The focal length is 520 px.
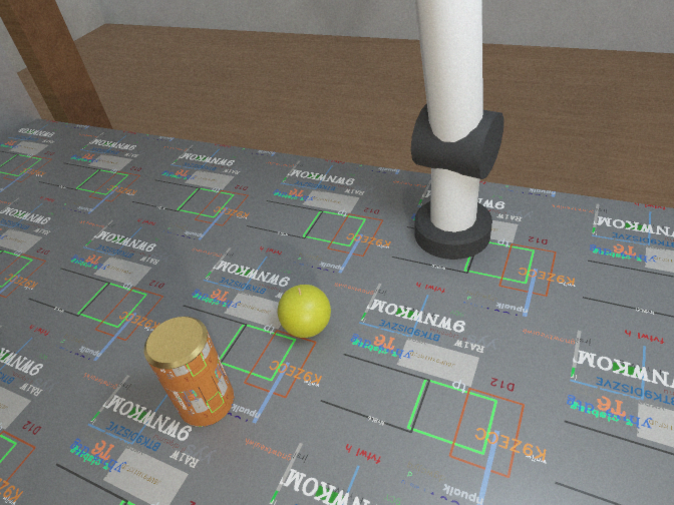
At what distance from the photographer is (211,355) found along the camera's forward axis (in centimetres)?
53.3

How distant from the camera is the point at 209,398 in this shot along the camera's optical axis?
55.1 centimetres

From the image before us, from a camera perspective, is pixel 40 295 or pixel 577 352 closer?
pixel 577 352

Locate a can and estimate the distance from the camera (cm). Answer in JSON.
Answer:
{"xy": [190, 370], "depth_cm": 51.1}

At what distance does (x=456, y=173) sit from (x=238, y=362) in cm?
35.8

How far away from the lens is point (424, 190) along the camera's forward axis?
853mm

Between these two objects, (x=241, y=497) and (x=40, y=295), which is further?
(x=40, y=295)

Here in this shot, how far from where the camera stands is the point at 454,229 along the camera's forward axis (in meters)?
0.720

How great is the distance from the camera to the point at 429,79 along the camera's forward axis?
56.6 centimetres

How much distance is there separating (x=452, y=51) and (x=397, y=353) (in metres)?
0.339

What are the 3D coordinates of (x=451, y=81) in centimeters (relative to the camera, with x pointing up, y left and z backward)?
(17.8, -11.9, -55.2)

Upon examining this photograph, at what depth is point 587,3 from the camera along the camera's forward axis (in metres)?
2.351

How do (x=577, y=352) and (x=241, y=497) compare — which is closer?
(x=241, y=497)

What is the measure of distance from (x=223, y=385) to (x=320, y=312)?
0.142 meters

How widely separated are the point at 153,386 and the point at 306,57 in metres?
2.474

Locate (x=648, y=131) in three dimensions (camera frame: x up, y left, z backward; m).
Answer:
(0.433, -1.114, -1.941)

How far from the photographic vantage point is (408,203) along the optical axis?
2.733 feet

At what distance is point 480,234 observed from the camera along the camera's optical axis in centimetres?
71.5
